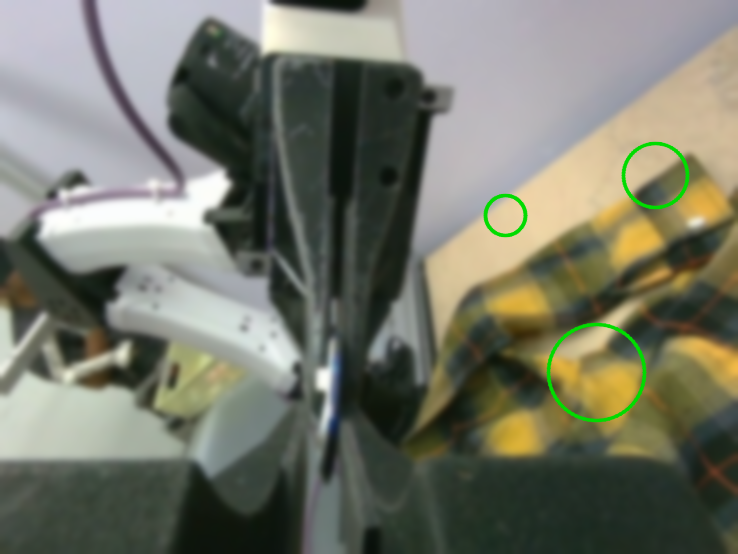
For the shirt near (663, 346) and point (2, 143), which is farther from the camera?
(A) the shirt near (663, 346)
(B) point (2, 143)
B
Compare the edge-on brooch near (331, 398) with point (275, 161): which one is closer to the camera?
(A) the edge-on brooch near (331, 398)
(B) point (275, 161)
A
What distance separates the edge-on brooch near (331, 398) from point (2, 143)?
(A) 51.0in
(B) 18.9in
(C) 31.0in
C
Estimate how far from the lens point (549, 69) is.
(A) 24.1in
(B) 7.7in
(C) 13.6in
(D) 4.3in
A
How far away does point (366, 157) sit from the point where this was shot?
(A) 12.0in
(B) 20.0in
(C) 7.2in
C
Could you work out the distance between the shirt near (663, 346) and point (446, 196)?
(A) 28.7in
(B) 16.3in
B
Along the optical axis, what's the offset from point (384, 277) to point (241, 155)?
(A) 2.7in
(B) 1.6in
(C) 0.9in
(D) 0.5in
A
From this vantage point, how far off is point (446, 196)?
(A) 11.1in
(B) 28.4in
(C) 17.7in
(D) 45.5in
B
